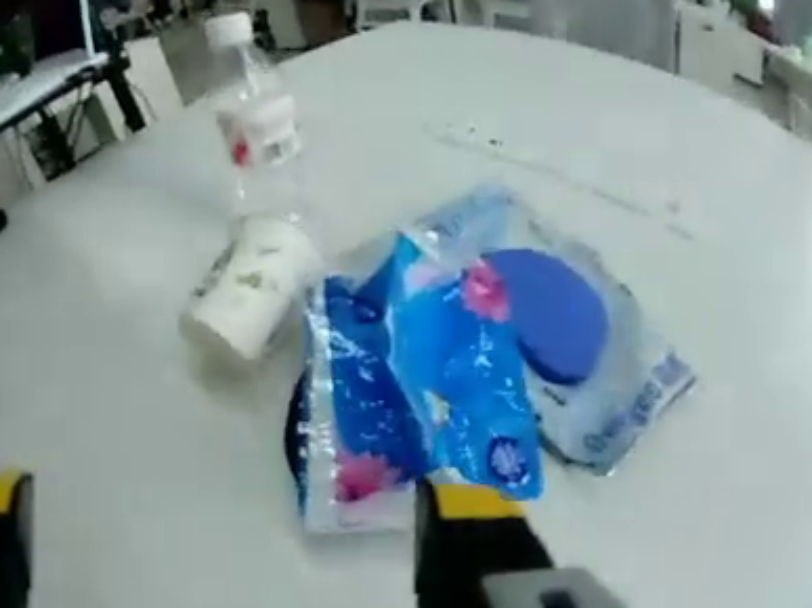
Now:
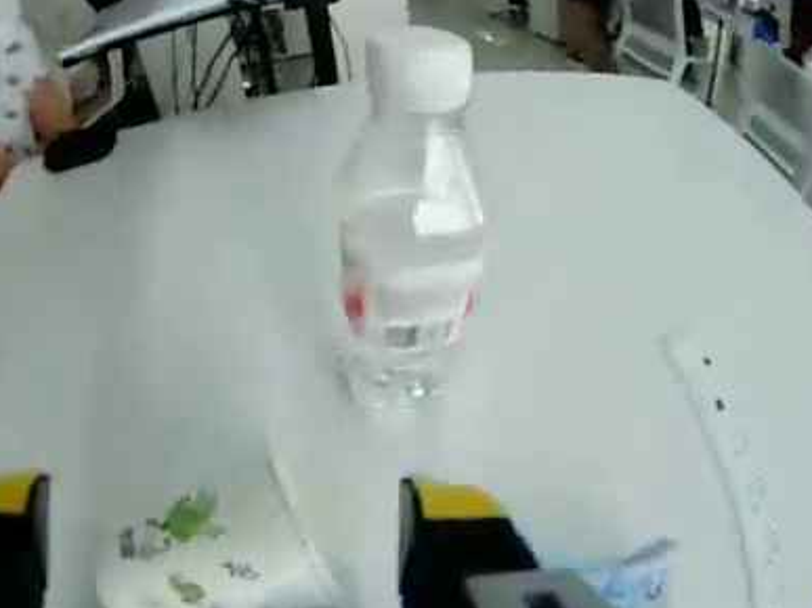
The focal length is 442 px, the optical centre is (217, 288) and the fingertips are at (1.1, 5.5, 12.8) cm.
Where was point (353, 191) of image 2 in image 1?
[212, 101]
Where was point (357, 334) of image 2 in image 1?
[249, 166]
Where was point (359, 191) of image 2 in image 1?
[216, 99]
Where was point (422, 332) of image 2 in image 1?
[281, 147]
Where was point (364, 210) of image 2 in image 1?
[224, 99]
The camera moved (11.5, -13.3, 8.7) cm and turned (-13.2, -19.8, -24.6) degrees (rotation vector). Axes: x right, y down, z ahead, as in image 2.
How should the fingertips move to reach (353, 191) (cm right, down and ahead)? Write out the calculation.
In image 1: (212, 101)
Lens distortion: too large to triangulate
Depth by eye: about 14.8 cm
Right of the camera: about 4.8 cm
Down from the camera: about -3.4 cm
From the fingertips = (right, down, depth) - fingertips = (4.8, -3.4, 14.8) - (1.1, 5.5, 12.8) = (3.7, -8.9, 2.0) cm
Between the fingers? no
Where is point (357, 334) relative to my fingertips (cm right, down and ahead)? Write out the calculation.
In image 1: (249, 166)
Lens distortion: small
Without the rotation = (249, 166) rotated by (13.2, 19.8, 24.6) degrees = (507, 95)
Parallax in y = 95 - 334 = -239 px
Pixels from centre = 95 - 288 = -193 px
Depth = (focal length * move down - pixels from centre * move ahead) / parallax = (442 * (-13.3) - (-193) * 8.7) / (-239) = (-5878.6 - (-1679.1)) / (-239) = -4199.5 / (-239) = 17.6 cm
Right of the camera: about 5.8 cm
Down from the camera: about 1.9 cm
From the fingertips = (right, down, depth) - fingertips = (5.8, 1.9, 17.6) - (1.1, 5.5, 12.8) = (4.7, -3.6, 4.8) cm
Between the fingers? no
